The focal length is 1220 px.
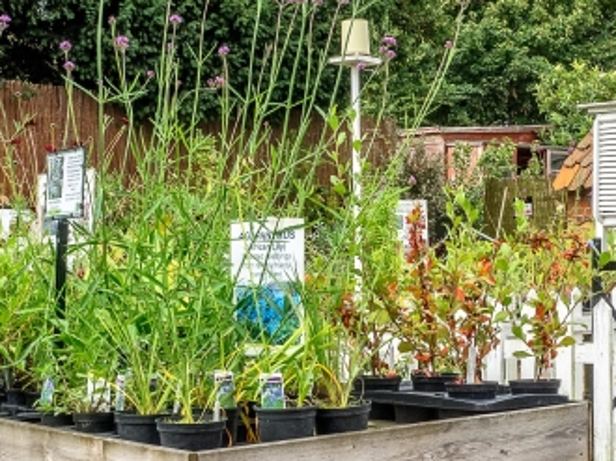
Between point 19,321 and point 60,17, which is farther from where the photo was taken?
point 60,17

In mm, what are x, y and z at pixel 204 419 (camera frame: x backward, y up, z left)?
(-2520, -383, 208)

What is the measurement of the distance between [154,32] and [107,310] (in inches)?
388

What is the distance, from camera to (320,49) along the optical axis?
12807mm

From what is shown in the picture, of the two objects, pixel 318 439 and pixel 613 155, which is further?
pixel 613 155

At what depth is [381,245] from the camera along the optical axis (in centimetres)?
295

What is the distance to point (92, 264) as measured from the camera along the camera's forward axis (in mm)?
2759

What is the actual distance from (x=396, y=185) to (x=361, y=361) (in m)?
0.48

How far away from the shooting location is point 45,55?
1236 centimetres

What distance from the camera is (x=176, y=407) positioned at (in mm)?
2533

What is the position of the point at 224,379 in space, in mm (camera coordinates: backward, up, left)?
(-2469, -298, 163)

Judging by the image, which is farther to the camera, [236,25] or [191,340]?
[236,25]

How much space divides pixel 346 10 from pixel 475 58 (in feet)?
24.6

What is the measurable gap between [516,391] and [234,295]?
825mm

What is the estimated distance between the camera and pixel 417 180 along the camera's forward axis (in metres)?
13.2

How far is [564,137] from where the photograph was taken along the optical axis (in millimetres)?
17469

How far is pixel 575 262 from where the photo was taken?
5002 millimetres

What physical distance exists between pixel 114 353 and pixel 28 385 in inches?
23.1

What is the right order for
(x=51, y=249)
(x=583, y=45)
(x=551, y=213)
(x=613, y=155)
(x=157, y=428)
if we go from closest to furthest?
1. (x=157, y=428)
2. (x=51, y=249)
3. (x=613, y=155)
4. (x=551, y=213)
5. (x=583, y=45)

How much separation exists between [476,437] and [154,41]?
10177 mm

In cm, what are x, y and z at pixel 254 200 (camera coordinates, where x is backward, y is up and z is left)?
(-299, 7, 12)

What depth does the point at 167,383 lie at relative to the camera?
101 inches

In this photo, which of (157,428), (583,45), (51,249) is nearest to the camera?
(157,428)
